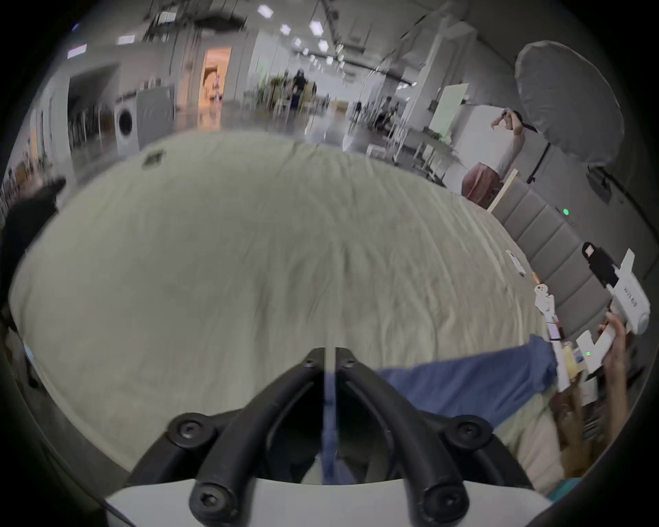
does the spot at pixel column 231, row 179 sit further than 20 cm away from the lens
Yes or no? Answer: yes
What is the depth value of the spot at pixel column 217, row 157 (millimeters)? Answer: I'd estimate 486 mm.
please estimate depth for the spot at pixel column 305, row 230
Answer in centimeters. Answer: 34.6 cm.
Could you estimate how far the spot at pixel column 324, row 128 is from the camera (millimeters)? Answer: It's 3462 mm away.
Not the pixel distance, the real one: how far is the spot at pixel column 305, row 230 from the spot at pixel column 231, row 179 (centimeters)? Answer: The distance is about 25.4 cm.
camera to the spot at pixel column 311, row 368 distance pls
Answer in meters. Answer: Depth: 0.085 m.
